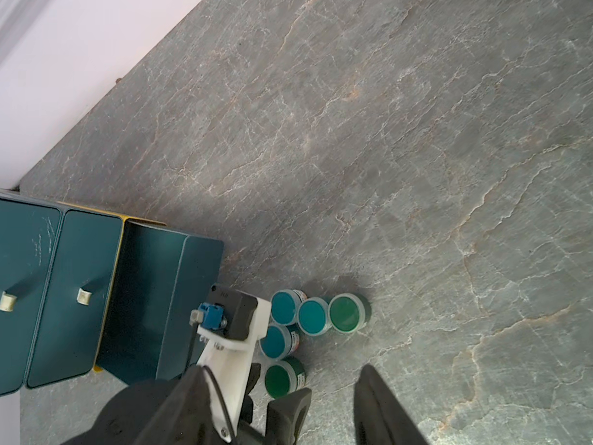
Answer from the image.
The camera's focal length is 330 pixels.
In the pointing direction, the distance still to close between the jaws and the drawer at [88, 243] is 26.4 cm.
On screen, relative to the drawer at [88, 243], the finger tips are lower.
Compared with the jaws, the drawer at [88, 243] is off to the left.
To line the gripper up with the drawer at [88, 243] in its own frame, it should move 22.9 cm to the left and 13.0 cm down.
